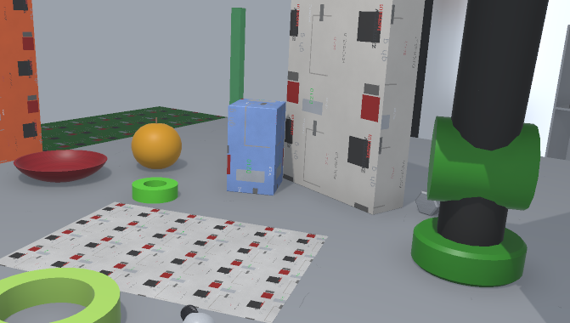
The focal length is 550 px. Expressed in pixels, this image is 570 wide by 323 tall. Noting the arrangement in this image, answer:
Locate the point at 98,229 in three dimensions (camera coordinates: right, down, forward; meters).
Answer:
(-0.220, 0.080, 0.641)

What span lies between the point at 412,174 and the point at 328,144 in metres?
0.227

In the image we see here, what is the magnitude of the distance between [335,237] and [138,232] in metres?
0.233

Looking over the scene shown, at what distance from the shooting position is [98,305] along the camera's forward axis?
428 mm

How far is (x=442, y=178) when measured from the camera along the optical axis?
0.537 meters

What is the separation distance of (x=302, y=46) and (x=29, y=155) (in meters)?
0.458

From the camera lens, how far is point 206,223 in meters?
0.676

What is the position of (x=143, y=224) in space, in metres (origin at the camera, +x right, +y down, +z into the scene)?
(-0.172, 0.077, 0.661)

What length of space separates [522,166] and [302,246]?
9.69 inches

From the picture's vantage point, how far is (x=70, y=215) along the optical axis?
2.232ft

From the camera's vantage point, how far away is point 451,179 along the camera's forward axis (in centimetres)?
53.5

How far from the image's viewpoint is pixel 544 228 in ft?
2.348

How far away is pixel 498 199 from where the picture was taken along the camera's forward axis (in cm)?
53.8

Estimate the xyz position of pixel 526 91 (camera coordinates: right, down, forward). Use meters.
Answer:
(0.224, -0.065, 0.508)

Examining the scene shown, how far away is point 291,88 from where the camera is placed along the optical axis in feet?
2.757

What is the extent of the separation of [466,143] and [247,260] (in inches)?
9.94

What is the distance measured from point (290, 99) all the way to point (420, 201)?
0.822 feet

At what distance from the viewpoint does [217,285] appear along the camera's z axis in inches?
20.48
